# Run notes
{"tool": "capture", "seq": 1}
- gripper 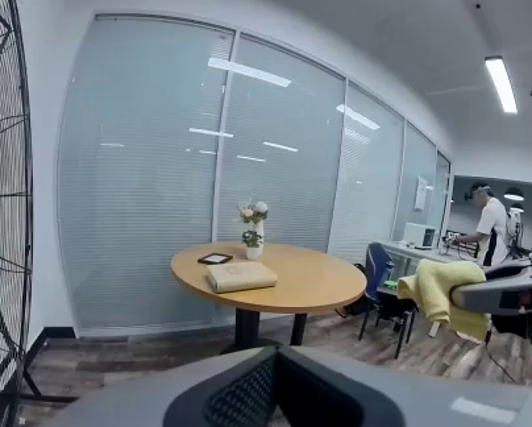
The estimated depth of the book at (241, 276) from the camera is 63 cm.
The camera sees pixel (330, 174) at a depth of 180 cm.
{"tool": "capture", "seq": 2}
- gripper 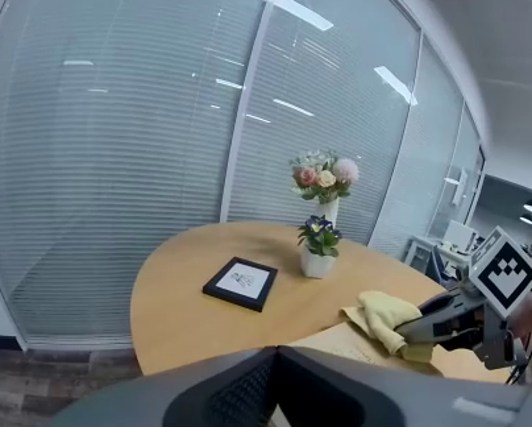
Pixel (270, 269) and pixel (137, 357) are 32 cm apart.
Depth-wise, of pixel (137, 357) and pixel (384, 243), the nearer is pixel (137, 357).
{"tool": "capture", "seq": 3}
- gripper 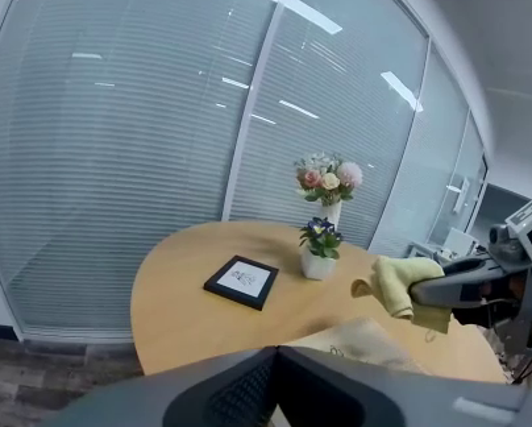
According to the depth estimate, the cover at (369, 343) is 21 cm from the camera.
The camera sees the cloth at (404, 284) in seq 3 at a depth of 19 cm.
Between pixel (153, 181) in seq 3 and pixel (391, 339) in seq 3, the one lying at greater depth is pixel (153, 181) in seq 3.
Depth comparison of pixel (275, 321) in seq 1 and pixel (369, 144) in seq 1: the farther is pixel (369, 144) in seq 1.
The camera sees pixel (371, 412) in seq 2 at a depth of 3 cm.
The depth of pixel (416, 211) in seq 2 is 156 cm.
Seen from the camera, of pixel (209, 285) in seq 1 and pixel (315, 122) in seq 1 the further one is pixel (315, 122) in seq 1.
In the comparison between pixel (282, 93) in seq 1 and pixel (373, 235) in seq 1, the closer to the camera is pixel (282, 93) in seq 1.
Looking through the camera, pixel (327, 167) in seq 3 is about 47 cm away.
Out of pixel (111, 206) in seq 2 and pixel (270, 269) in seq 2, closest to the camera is pixel (270, 269) in seq 2.
